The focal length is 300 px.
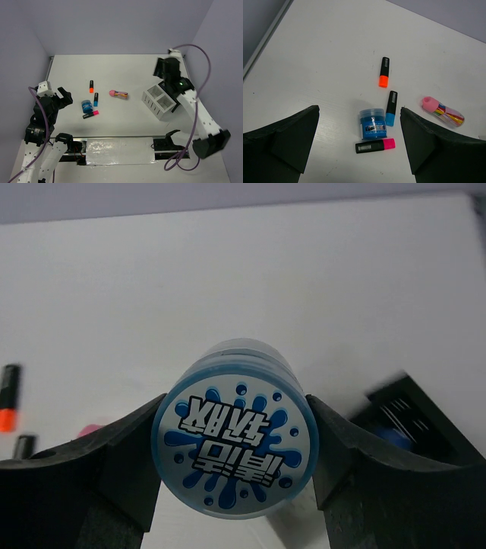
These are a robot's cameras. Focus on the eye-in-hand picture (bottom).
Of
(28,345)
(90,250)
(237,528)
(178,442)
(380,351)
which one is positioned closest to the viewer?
(178,442)

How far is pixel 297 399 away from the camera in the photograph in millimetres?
106

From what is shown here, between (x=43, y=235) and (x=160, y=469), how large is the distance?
0.60 m

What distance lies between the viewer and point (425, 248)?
48.0 centimetres

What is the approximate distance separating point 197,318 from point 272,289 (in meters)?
0.13

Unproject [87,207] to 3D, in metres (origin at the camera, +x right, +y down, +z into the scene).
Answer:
(-0.286, -0.276, 0.520)

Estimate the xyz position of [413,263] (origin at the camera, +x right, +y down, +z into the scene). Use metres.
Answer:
(0.263, -0.161, 0.475)

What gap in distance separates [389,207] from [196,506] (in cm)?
56.4

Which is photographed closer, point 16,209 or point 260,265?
point 260,265

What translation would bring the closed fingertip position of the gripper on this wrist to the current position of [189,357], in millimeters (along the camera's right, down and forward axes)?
(-87, -29, 309)

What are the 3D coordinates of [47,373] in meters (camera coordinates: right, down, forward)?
(-0.319, 0.015, 0.465)

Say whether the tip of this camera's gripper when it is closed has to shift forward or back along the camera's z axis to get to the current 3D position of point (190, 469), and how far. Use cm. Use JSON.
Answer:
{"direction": "back", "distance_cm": 3.6}

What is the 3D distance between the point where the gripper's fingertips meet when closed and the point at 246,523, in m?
0.31

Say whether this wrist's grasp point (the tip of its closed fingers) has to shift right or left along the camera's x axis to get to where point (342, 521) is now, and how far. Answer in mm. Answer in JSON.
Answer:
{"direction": "right", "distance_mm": 32}

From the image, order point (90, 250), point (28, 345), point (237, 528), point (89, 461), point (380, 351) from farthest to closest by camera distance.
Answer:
point (90, 250) > point (28, 345) > point (380, 351) > point (237, 528) > point (89, 461)

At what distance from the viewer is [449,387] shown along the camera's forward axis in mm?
423

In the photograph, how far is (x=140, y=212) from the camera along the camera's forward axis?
0.53 m

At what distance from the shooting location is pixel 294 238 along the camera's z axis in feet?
1.64

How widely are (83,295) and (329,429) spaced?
1.704 feet

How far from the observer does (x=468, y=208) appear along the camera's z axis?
1.617ft

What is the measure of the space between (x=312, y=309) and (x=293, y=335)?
0.05 metres

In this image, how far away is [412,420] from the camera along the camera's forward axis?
30.5cm

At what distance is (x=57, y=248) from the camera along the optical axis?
0.52 meters

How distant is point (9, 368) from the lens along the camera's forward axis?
46.1cm

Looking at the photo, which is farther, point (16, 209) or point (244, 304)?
point (16, 209)

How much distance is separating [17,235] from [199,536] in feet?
1.96

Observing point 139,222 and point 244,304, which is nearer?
point 244,304
